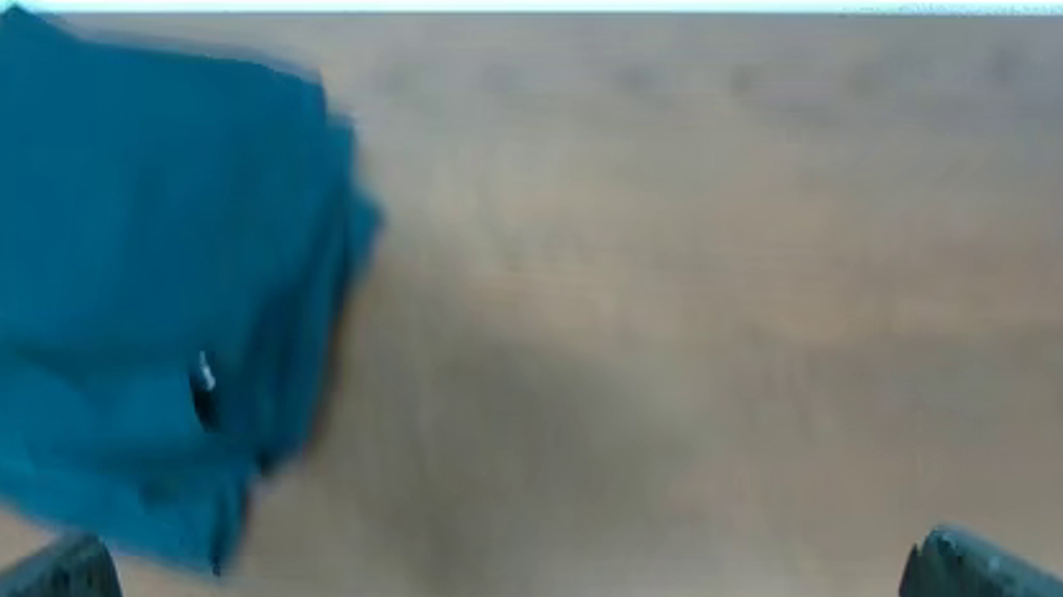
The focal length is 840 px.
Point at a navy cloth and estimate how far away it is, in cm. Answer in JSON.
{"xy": [93, 265], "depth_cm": 45.1}
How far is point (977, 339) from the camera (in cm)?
56.6
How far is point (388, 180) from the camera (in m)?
0.618
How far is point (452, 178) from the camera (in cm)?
62.3
